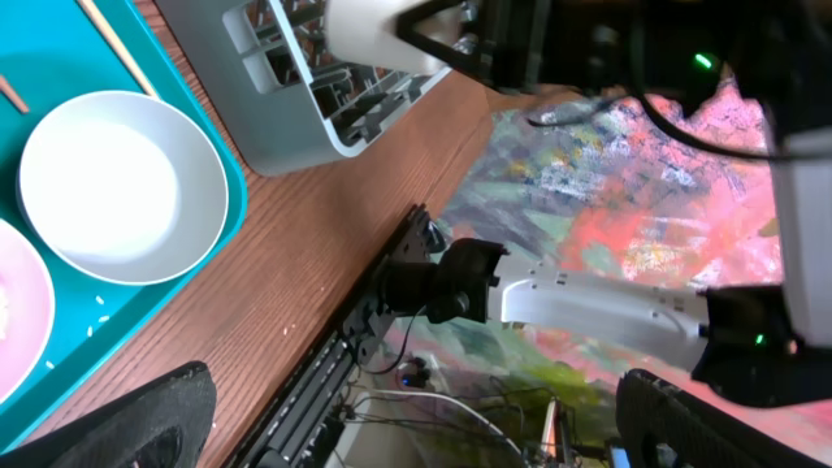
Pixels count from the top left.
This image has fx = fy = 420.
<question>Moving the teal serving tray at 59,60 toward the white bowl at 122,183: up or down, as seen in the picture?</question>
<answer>Down.</answer>
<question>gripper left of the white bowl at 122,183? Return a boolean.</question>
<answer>False</answer>
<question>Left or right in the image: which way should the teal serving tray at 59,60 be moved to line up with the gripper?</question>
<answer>Right.</answer>
